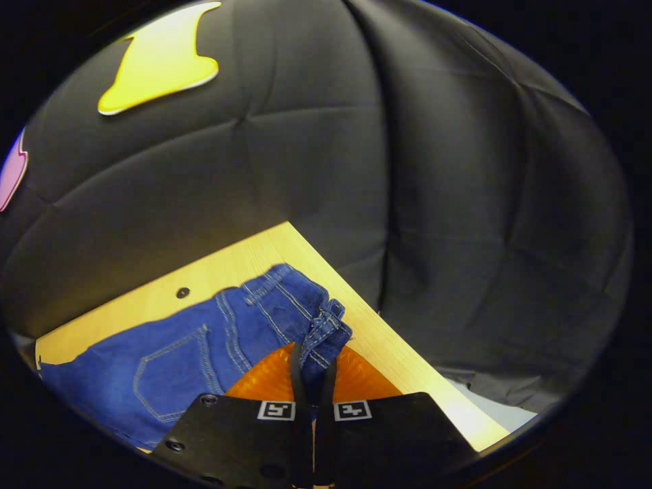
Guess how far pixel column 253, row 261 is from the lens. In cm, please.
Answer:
33.2
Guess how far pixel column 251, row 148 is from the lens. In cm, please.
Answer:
28.0
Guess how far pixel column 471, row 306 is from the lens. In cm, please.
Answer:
43.2
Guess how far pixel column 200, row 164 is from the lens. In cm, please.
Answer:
24.8
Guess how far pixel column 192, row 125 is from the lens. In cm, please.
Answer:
20.6
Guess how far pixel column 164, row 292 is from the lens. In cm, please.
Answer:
28.6
